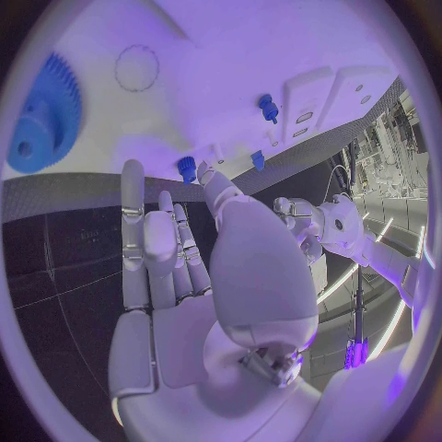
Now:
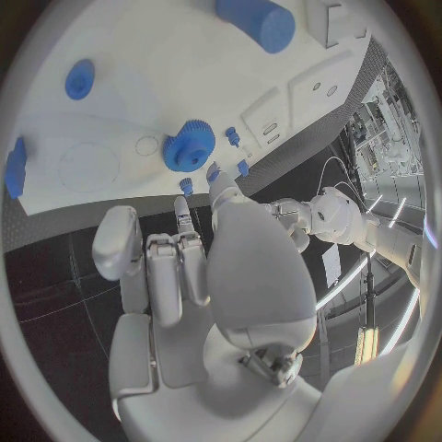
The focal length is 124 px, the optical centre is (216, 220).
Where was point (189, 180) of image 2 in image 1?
[191, 159]
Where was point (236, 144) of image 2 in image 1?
[273, 118]
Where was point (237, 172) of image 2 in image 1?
[248, 165]
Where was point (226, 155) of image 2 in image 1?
[248, 135]
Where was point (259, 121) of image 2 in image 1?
[301, 100]
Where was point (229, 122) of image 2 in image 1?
[268, 88]
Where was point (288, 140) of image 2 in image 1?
[307, 140]
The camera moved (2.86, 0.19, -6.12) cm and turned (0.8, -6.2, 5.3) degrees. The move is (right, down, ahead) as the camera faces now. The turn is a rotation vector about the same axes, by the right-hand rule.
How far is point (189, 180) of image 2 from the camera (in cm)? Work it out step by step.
Match in image 1: (191, 159)
Lens distortion: too large to triangulate
Depth by eye ≈ 20.8 cm
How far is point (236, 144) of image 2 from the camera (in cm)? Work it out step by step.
Match in image 1: (273, 118)
Lens distortion: too large to triangulate
Depth by eye ≈ 14.8 cm
